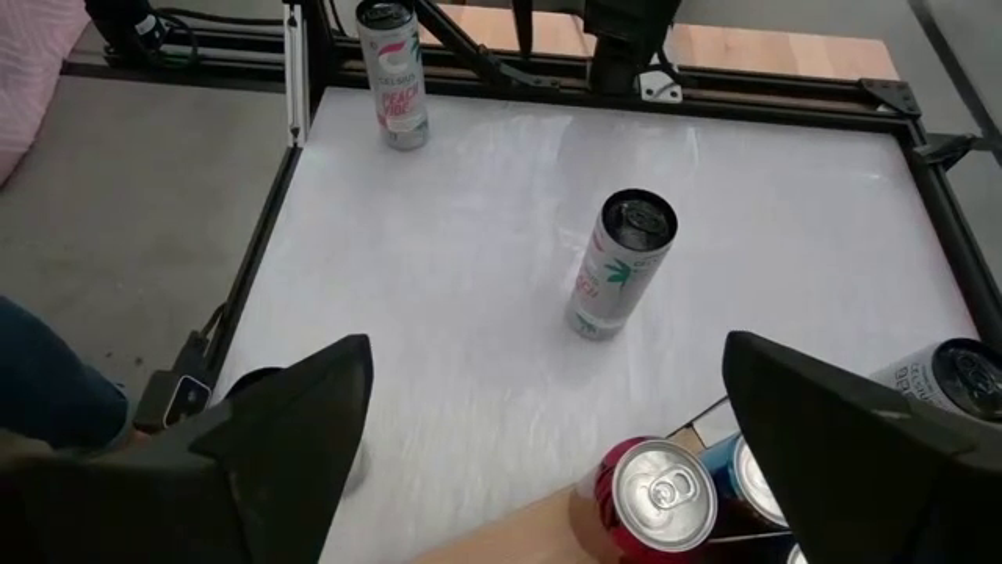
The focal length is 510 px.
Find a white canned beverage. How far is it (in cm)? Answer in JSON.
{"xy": [634, 232], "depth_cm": 35.6}
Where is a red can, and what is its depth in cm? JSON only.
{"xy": [645, 494], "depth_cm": 26.3}
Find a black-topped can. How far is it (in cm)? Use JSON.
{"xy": [947, 375], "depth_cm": 31.2}
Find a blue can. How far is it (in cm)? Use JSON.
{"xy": [749, 514], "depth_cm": 25.5}
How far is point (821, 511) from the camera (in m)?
0.082
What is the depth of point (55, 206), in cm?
154.6
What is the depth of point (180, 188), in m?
1.591
